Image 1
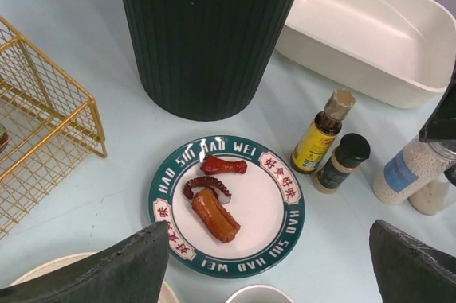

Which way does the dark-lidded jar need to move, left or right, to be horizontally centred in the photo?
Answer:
left
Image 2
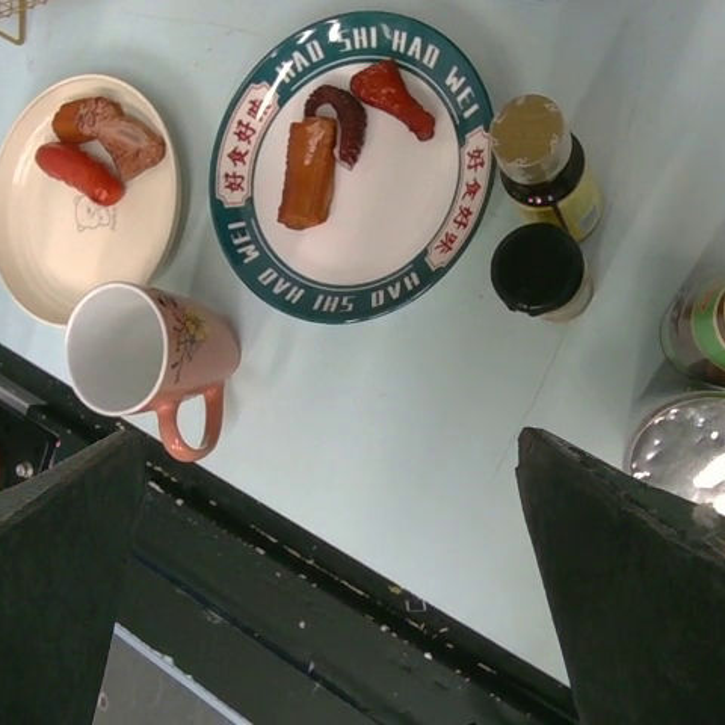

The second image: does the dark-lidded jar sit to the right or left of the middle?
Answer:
right
